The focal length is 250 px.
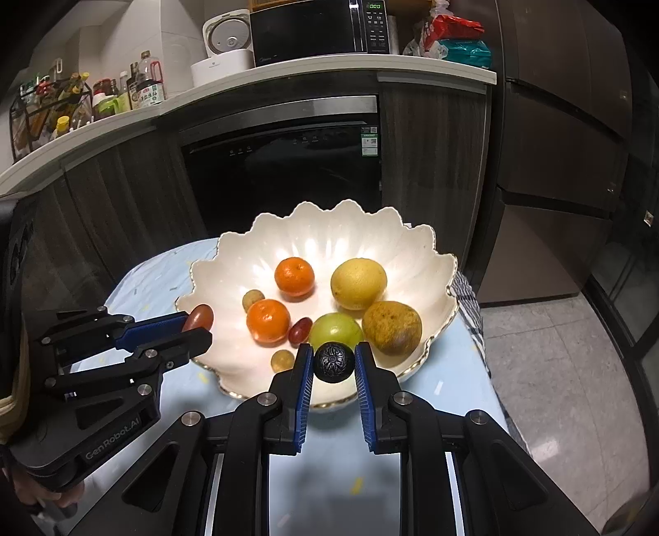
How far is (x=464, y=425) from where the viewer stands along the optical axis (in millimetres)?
62

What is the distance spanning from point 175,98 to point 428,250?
757 mm

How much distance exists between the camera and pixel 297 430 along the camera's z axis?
67 mm

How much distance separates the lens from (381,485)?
0.478 feet

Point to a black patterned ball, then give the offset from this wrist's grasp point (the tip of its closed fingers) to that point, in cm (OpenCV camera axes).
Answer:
(334, 362), offset (-0.1, 0.1, -1.2)

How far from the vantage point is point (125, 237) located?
466mm

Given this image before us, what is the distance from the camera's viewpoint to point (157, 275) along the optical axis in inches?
14.72

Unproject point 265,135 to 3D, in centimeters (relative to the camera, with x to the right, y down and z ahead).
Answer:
(-18.6, -40.7, 59.8)

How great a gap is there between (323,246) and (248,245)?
104 millimetres

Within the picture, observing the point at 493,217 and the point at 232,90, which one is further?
the point at 493,217

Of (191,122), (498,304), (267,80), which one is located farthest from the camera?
(498,304)

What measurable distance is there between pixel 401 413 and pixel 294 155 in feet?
2.321

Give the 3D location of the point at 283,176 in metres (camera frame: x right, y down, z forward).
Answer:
(-0.144, -0.311, 0.683)

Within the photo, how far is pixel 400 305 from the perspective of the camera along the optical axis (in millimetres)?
222

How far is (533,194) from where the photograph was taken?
1.838 feet

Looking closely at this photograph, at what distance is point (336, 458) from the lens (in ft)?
0.551

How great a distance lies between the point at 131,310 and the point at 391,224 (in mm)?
417

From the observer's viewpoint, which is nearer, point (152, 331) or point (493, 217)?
point (152, 331)
